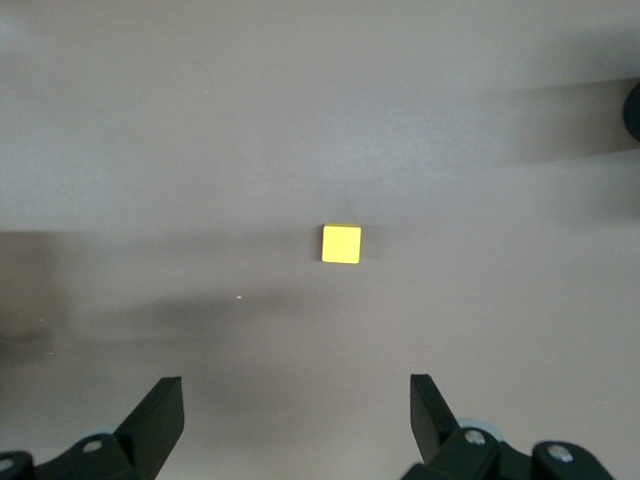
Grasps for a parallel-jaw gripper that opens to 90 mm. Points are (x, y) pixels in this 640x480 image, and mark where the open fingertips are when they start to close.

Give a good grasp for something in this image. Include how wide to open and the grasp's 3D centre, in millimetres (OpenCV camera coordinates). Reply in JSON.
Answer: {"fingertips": [[316, 241], [365, 241]], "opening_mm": 69, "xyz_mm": [26, 0, 549]}

